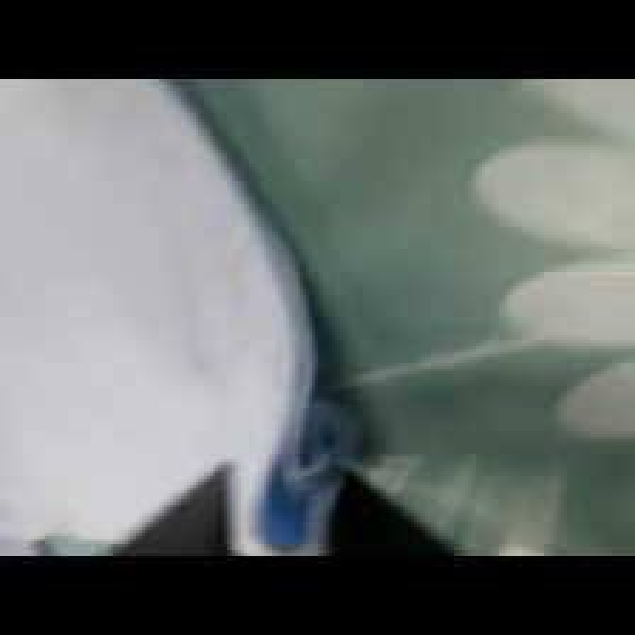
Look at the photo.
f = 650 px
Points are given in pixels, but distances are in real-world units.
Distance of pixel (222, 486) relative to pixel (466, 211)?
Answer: Roughly 9.7 centimeters.
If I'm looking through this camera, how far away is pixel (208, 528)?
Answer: Roughly 14.6 centimeters.
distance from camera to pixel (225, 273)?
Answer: Roughly 16.5 centimeters.
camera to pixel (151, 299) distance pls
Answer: Roughly 19.3 centimeters.
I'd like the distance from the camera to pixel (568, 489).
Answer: Roughly 14.3 centimeters.
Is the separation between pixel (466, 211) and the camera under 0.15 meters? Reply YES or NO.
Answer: YES.
